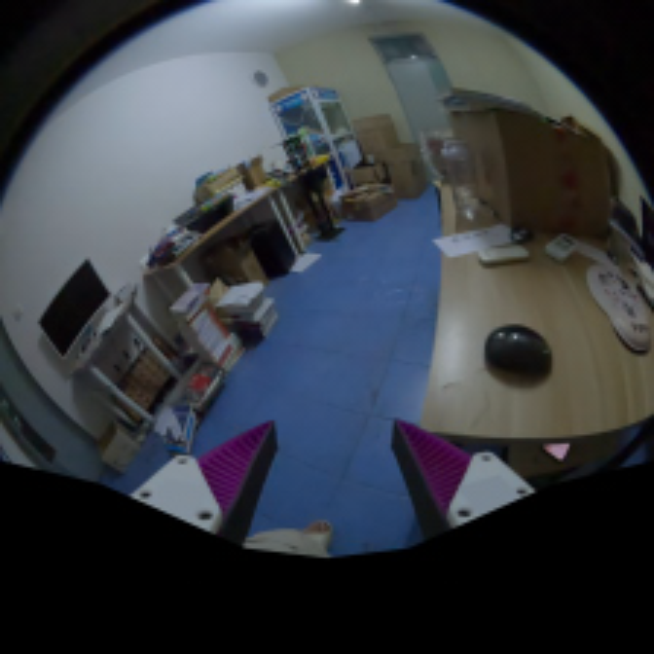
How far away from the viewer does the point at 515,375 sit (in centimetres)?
24.9

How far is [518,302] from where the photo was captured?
1.064ft

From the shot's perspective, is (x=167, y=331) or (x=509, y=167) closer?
(x=509, y=167)

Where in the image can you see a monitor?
(71, 305)

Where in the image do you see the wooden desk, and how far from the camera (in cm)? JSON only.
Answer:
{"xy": [468, 386], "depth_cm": 26.9}

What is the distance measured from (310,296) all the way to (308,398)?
852 mm

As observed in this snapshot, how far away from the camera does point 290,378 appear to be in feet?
4.368

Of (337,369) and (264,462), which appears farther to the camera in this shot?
(337,369)

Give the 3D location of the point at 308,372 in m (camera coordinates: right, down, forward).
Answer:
(-0.102, 0.241, 1.327)

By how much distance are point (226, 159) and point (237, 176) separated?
419 millimetres

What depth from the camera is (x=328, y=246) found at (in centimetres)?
237.3

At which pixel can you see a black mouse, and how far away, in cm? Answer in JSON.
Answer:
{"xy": [518, 351], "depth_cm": 24.4}

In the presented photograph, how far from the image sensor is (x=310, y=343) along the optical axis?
1481mm

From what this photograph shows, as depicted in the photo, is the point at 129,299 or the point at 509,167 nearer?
the point at 509,167

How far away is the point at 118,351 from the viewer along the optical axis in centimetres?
133.8

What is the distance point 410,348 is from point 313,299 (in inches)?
32.30

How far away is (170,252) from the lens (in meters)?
1.278

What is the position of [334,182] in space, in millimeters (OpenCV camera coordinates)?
(86, -1823, 2879)

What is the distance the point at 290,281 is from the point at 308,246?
627 mm

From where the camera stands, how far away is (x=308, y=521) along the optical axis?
759mm
